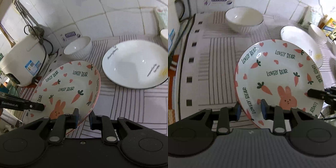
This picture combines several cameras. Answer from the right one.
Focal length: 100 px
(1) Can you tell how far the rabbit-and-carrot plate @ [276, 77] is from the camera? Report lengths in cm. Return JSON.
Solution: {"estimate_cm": 19.5}
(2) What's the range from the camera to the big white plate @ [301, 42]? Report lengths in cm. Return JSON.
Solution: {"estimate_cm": 33.1}
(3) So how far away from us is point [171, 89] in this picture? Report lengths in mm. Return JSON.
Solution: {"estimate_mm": 187}
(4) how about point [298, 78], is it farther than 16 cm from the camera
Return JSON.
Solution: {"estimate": true}
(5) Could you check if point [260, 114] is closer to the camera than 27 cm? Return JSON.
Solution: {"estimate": true}
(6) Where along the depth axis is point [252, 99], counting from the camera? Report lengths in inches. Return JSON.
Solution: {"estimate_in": 6.6}
